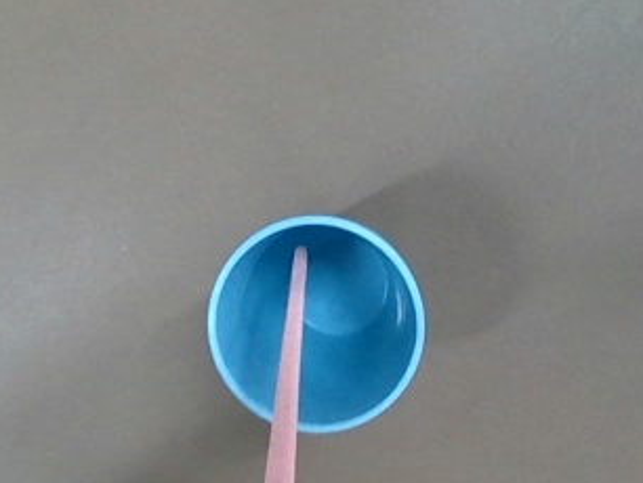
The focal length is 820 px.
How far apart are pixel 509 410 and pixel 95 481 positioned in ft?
0.71

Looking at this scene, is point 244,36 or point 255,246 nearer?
point 255,246

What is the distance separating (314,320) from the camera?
1.287 ft

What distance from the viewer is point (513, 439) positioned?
1.291 ft

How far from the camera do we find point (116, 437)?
1.363ft

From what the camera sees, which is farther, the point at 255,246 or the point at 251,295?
the point at 251,295

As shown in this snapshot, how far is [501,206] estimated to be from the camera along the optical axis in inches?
15.10

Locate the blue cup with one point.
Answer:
(316, 326)

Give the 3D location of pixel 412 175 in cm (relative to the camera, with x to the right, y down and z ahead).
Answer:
(4.3, -3.0, 38.6)

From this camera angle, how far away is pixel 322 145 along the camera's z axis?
0.39m

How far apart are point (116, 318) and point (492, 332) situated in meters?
0.19

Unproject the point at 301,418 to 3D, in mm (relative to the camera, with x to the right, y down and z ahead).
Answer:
(-8, 67, 304)

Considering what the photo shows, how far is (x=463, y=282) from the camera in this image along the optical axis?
0.39 metres

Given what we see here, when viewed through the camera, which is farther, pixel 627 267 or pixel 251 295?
pixel 627 267

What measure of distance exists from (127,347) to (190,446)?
60 millimetres

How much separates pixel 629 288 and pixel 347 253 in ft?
0.44

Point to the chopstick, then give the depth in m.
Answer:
(284,465), 0.182 m

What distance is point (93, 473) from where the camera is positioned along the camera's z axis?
0.42 meters

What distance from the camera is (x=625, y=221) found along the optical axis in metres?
0.38
